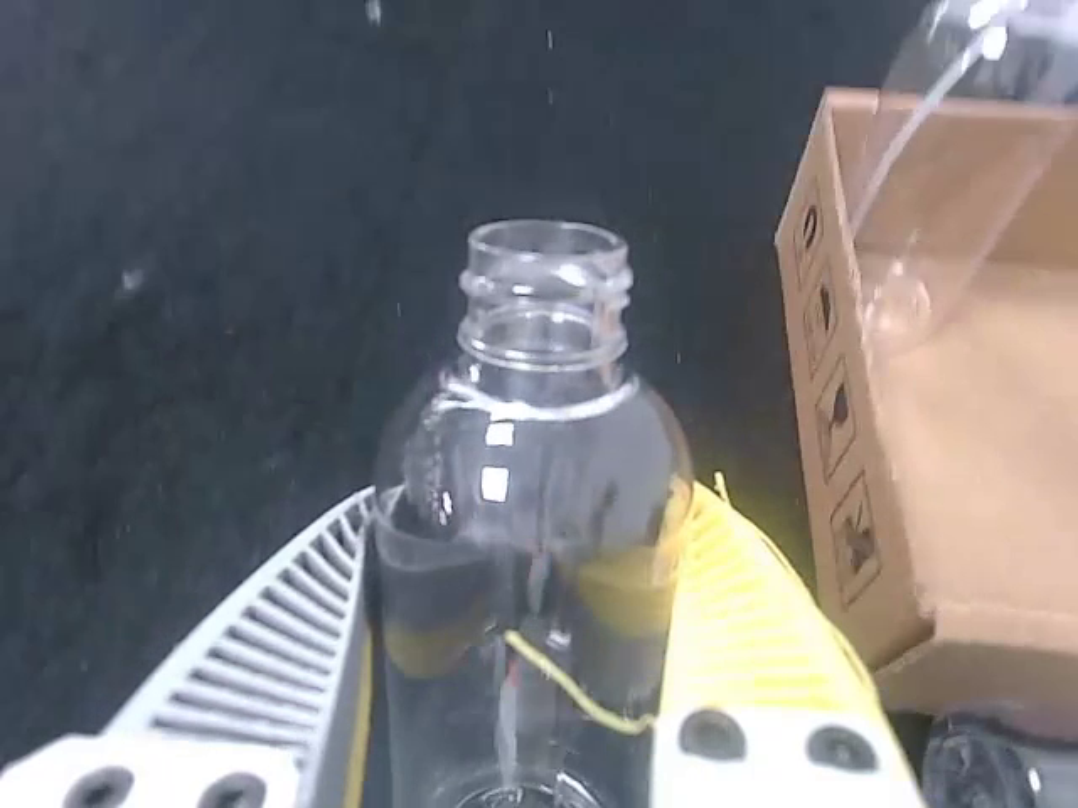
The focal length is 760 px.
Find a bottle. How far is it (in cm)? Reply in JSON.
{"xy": [533, 489], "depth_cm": 9.8}
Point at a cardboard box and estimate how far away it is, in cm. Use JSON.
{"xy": [940, 446], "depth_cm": 21.7}
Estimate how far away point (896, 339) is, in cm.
23.8
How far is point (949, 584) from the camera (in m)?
0.193
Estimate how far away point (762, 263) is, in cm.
25.9
